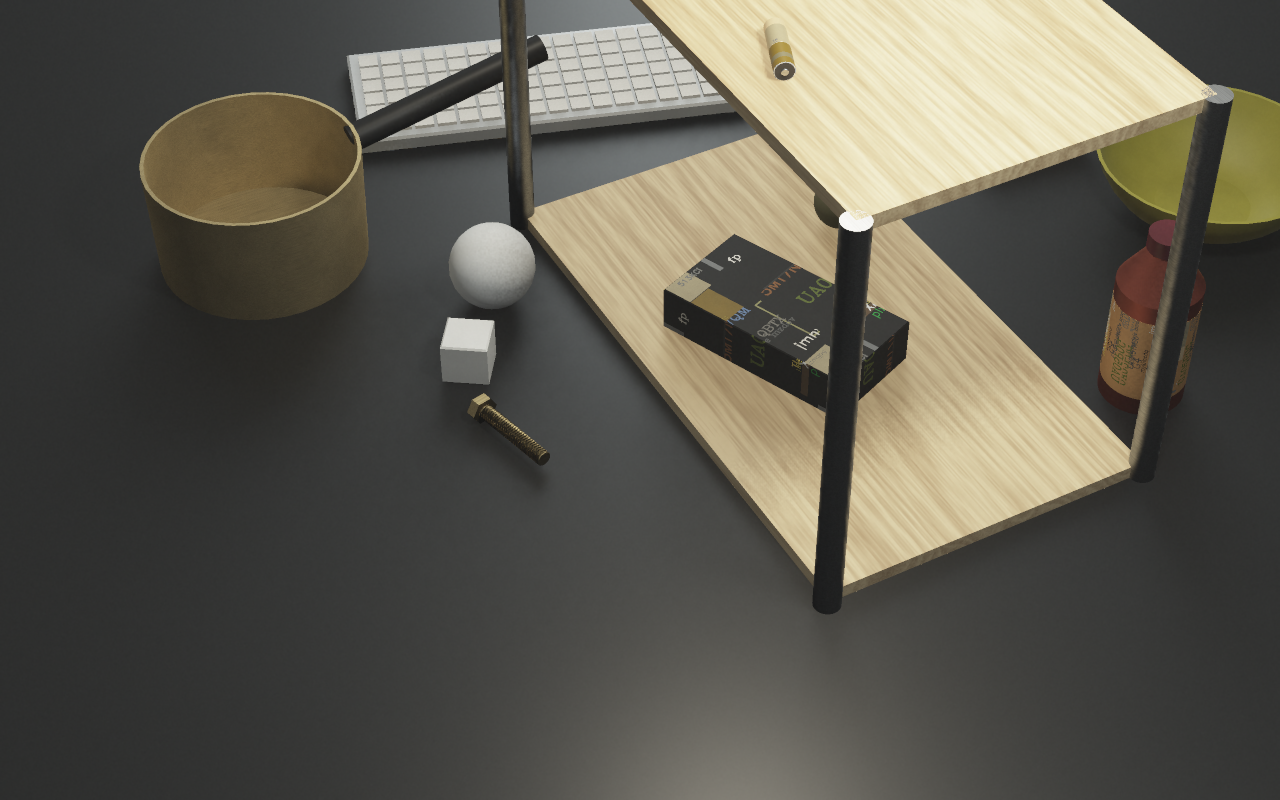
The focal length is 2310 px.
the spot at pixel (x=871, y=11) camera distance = 1.50 m
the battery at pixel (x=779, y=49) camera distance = 1.44 m
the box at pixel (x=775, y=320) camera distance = 1.70 m
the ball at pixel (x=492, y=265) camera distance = 1.74 m
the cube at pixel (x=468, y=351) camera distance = 1.70 m
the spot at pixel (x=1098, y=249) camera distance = 1.84 m
